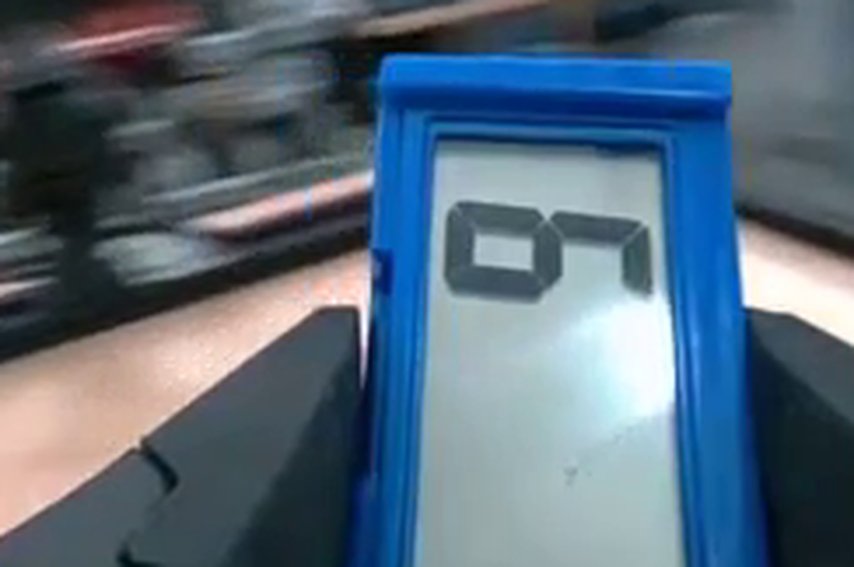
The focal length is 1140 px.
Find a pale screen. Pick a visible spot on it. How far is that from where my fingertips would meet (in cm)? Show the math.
Where the fingertips would meet: pixel (539, 351), depth: about 10.9 cm
Pale screen: pixel (551, 411), depth: about 9.9 cm
Forward = object depth - fingertip depth = 9.9 - 10.9 = -1.0 cm
Right of the fingertips: about 0.0 cm
Down from the fingertips: about 0.3 cm
Straight-line distance = sqrt(forward^2 + right^2 + down^2) = sqrt((-1.0)^2 + 0.0^2 + 0.3^2) = 1.0 cm
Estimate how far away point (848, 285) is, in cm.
57.4
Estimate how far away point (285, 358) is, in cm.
9.1
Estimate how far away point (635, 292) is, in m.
0.104
